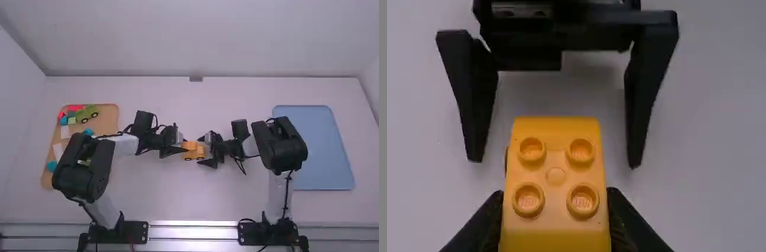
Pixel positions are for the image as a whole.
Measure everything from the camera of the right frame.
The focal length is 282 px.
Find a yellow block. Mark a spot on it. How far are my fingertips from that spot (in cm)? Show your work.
Where the fingertips would meet: pixel (556, 205), depth ~ 9.5 cm
Yellow block: pixel (556, 244), depth ~ 7.7 cm
Forward = object depth - fingertip depth = 7.7 - 9.5 = -1.8 cm
Right of the fingertips ~ 0.0 cm
Down from the fingertips ~ 0.5 cm
Distance = sqrt(forward**2 + right**2 + down**2) = sqrt((-1.8)**2 + 0.0**2 + 0.5**2) = 1.9 cm
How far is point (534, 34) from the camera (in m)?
0.18
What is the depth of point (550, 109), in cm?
22.3
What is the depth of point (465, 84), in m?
0.16
